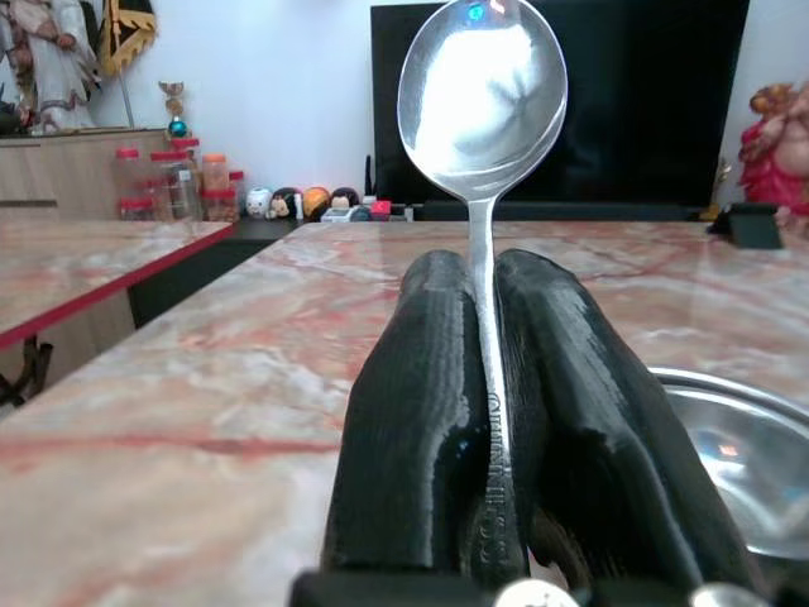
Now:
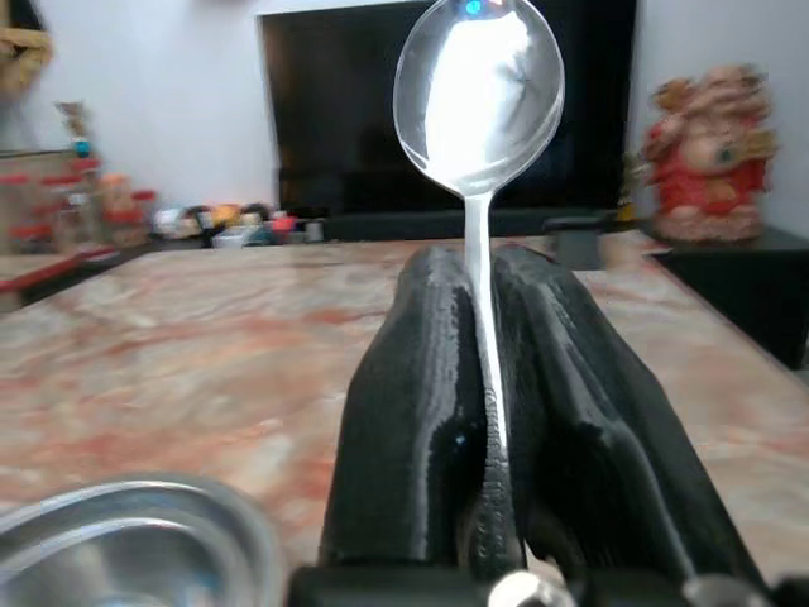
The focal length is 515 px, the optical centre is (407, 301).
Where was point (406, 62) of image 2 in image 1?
moved
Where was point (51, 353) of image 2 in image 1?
[324, 296]
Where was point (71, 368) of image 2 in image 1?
[363, 307]
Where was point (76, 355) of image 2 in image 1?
[353, 298]
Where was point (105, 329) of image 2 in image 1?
[352, 279]
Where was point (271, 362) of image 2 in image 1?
hidden
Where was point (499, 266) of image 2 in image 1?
on the gripper
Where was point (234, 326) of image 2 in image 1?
hidden
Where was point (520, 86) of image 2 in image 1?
moved
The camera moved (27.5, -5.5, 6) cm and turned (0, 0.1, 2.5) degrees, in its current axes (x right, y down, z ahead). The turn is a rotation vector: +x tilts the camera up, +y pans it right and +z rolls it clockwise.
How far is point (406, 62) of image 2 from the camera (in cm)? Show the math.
Match in image 1: it moved, so can't triangulate
Depth by eye ≈ 12.6 cm
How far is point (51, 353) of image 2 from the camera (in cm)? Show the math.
Match in image 1: (324, 296)
Lens distortion: small
With the camera's turn undone = (324, 296) rotated by (0, -0.1, -2.5) degrees = (323, 300)
Parallax in x = 323 - 51 = 272 px
Pixels from centre = 323 - 407 = -84 px
Depth = (focal length · move right - pixels from centre · move ahead) / parallax = (515 · 27.5 - (-84) · 6) / 272 = (14162.5 - (-504)) / 272 = 14666.5 / 272 = 53.9 cm
